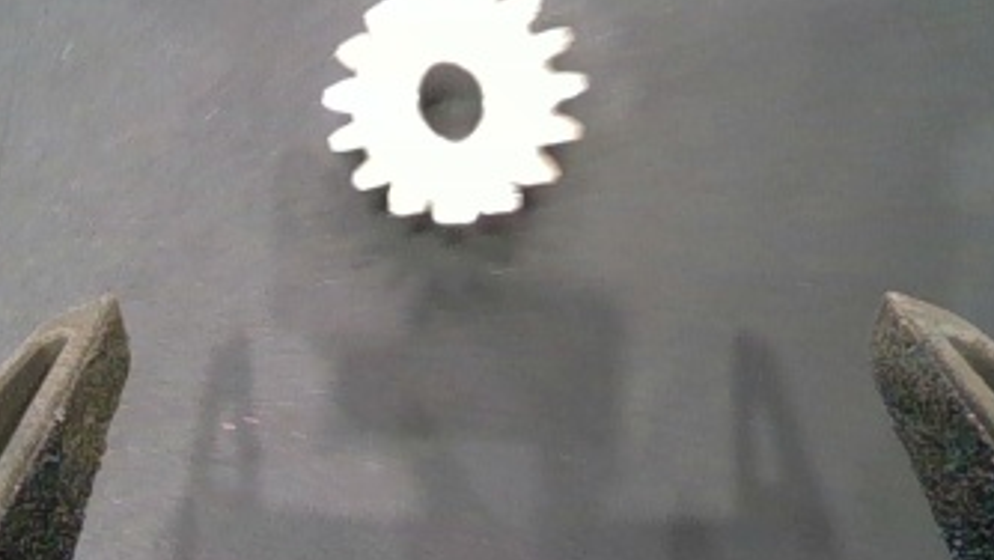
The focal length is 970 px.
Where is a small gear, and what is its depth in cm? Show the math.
Position in the image: (450, 25)
Endpoints: (347, 125), (561, 71)
Span in the image = √((561 - 347)² + (125 - 71)²) = 221 px
Actual span ≈ 3.8 cm
Distance = focal length × actual span / span in the image = 970 × 3.8 / 221 = 16.7 cm
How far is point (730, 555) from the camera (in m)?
0.193
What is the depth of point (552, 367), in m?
0.193
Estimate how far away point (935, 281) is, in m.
0.187
